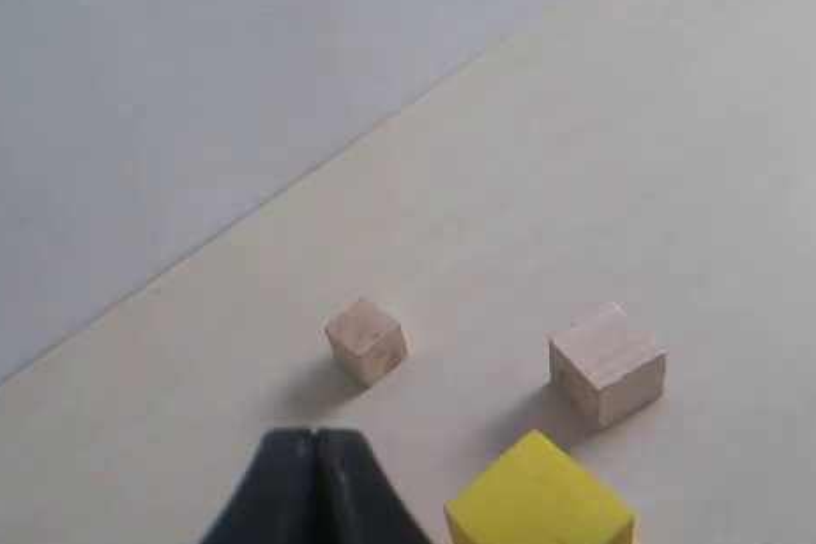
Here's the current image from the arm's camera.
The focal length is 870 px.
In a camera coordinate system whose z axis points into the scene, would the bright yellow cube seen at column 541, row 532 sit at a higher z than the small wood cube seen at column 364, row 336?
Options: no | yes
no
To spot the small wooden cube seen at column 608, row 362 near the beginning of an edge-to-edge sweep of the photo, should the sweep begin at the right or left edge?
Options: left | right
right
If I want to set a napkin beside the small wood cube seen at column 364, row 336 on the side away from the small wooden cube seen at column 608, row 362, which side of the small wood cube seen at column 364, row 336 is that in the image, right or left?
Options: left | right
left
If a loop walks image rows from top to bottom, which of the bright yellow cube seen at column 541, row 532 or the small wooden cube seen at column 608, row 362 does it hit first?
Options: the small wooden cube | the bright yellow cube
the small wooden cube
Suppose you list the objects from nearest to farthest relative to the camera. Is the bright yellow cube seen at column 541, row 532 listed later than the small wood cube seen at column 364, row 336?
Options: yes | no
no
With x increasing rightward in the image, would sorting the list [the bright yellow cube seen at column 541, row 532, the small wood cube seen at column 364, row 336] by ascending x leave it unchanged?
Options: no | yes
no
